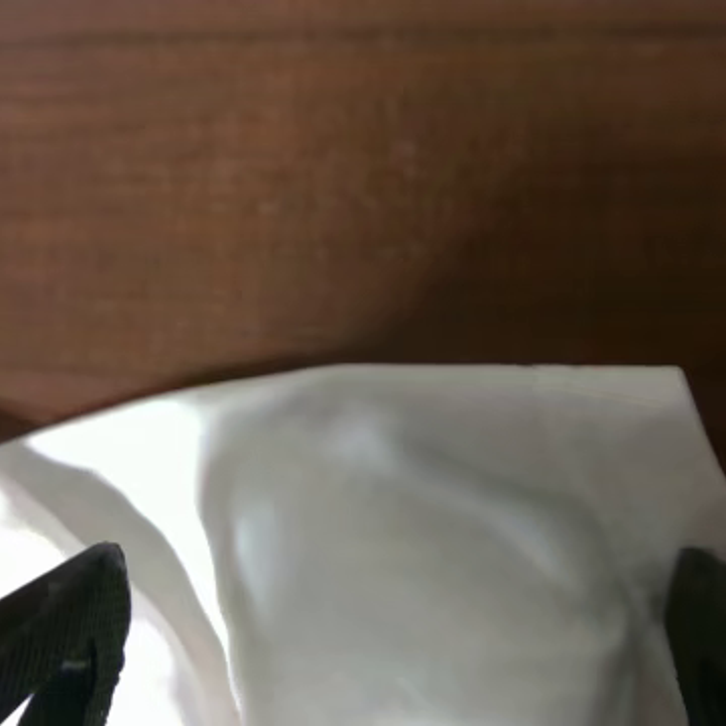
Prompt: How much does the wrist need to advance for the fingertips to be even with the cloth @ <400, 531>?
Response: About 13 millimetres.

